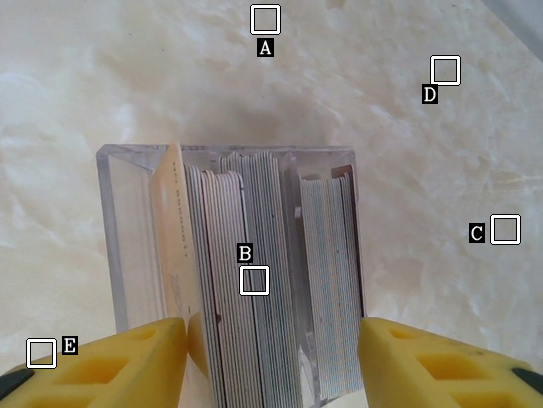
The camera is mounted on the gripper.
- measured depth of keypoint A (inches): 7.2
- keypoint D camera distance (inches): 9.2
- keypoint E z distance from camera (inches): 5.4
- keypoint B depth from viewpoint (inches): 4.2
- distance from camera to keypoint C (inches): 10.0
